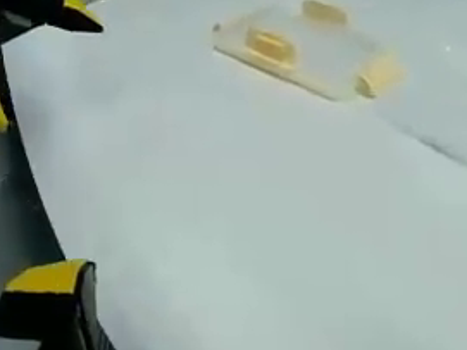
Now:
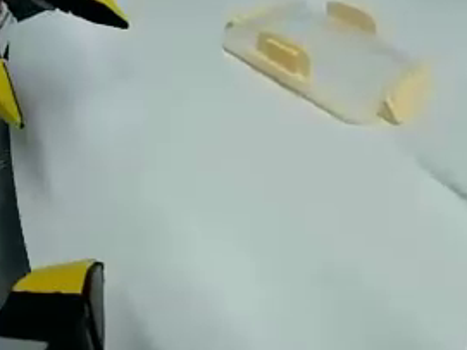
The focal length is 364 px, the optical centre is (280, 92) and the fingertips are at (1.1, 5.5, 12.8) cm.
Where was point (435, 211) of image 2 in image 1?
[416, 165]
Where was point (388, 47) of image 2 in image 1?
[360, 35]
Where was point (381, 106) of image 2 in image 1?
[360, 83]
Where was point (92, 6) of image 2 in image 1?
[67, 14]
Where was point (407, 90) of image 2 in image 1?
[381, 69]
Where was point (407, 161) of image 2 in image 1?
[386, 127]
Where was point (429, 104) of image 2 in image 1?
[403, 80]
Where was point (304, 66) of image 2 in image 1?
[290, 56]
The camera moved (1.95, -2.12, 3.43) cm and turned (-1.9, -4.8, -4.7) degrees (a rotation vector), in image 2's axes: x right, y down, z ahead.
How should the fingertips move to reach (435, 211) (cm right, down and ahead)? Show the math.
Same point in image 1: (416, 165)
Lens distortion: too large to triangulate
Depth ≈ 20.6 cm
Right of the camera ≈ 9.7 cm
Down from the camera ≈ 7.5 cm
From the fingertips = (right, down, depth) - fingertips = (9.7, 7.5, 20.6) - (1.1, 5.5, 12.8) = (8.6, 2.0, 7.8) cm
Would closing now pinch that exact spot? no
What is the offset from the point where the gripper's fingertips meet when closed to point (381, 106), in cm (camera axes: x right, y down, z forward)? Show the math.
Same point in image 1: (360, 83)
Lens distortion: small
With the camera's turn undone = (360, 83) rotated by (1.9, 4.8, 4.7) degrees = (394, 79)
Disparity in y = 79 - 106 = -27 px
Pixels from centre = 79 - 92 = -13 px
Depth = (focal length × move down - pixels from centre × move ahead) / disparity = (364 × (-2.12) - (-13) × 3.43) / (-27) = (-771.68 - (-44.59)) / (-27) = -727.09 / (-27) = 26.9 cm
Right of the camera ≈ 7.7 cm
Down from the camera ≈ 1.1 cm
From the fingertips = (right, down, depth) - fingertips = (7.7, 1.1, 26.9) - (1.1, 5.5, 12.8) = (6.6, -4.4, 14.1) cm
Would closing now pinch that exact spot? no
